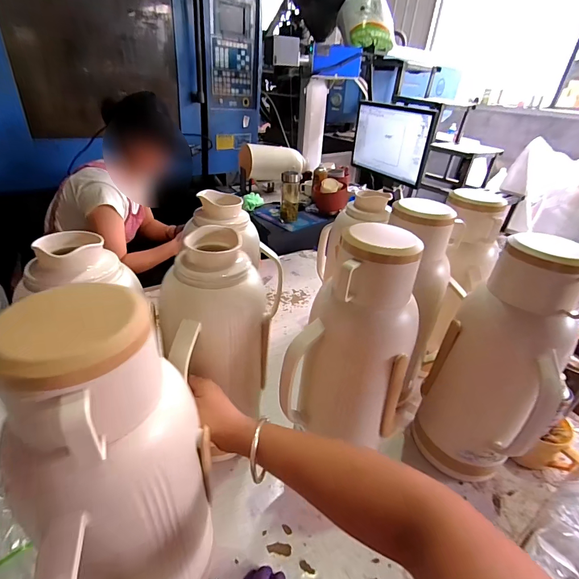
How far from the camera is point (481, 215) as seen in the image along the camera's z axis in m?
0.617

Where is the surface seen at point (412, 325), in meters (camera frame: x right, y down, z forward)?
(0.165, 0.049, 0.451)

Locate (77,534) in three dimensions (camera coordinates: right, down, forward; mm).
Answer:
(-144, 166, 228)

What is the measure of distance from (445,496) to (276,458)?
16.5 cm

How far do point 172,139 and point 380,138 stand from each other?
0.876 meters

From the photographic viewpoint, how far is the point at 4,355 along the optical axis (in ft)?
0.653

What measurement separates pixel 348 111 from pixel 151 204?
1795mm

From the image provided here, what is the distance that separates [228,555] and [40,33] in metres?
1.704

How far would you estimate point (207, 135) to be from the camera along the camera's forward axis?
1.733 metres

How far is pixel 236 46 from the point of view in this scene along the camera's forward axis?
1.621 m

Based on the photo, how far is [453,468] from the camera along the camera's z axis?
0.586 metres

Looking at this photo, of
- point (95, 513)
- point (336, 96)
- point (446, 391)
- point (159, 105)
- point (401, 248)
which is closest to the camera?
point (95, 513)

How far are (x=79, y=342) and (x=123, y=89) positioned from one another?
5.075ft

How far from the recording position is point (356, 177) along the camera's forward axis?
2.563m

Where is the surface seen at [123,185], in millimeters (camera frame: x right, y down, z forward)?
(-626, -391, 1264)

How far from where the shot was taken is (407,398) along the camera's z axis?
2.478 ft

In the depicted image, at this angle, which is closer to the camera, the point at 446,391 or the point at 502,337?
the point at 502,337

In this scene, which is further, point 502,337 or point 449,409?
point 449,409

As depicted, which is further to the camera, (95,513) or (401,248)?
(401,248)

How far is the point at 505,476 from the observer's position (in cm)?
60.9

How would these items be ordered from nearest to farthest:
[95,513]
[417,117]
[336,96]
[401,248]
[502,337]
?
1. [95,513]
2. [401,248]
3. [502,337]
4. [417,117]
5. [336,96]

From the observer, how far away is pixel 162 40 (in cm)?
139.2

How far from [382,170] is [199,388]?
141.2 centimetres
